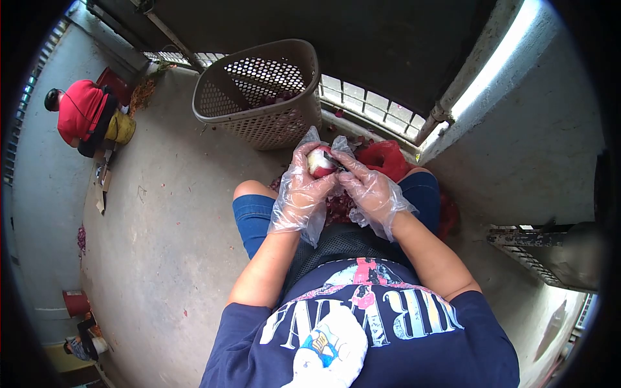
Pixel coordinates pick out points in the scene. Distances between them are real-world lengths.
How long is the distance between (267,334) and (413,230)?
238 mm

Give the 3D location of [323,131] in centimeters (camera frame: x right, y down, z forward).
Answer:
(7.6, -31.0, 89.8)

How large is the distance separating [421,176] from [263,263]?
0.43 m

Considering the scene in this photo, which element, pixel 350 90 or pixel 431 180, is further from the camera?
pixel 350 90

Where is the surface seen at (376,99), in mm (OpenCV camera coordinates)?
(342, -485, 859)

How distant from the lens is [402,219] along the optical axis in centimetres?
25.9

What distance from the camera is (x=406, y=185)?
1.530 feet

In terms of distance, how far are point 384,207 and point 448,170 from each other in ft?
1.72

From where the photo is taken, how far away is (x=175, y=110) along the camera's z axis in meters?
1.11

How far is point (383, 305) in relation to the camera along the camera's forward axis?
199 millimetres

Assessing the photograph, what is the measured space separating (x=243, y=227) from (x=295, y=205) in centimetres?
21.4

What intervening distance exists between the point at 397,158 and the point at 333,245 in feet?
1.46

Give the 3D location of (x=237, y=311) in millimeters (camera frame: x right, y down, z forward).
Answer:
(-110, 179, 260)

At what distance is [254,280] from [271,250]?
58 mm

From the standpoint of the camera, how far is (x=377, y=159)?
80.7 centimetres

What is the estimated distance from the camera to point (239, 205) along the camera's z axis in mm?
460

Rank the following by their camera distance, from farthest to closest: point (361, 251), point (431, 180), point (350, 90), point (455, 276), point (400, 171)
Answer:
point (350, 90)
point (400, 171)
point (431, 180)
point (361, 251)
point (455, 276)

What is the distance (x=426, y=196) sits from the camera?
0.43 metres

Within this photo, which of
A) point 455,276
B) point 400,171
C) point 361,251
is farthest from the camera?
point 400,171

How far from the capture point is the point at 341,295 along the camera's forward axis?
0.755ft

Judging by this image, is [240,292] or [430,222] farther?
[430,222]

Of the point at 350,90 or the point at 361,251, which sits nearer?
the point at 361,251

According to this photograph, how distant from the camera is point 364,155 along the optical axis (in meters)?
0.80
